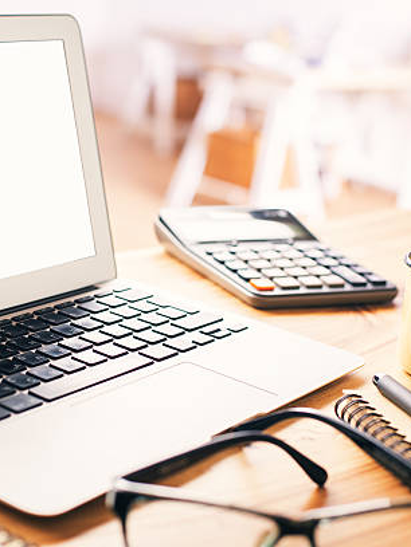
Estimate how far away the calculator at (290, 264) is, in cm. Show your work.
Opposite edges: (154, 223), (396, 295)
Physical span ≈ 28.5 cm
Apparent span = √((396 − 154)² + (295 − 223)²) = 252 px
Focal length ≈ 820 px
Depth = focal length × physical span ÷ apparent span = 820 × 28.5 ÷ 252 = 92.7 cm
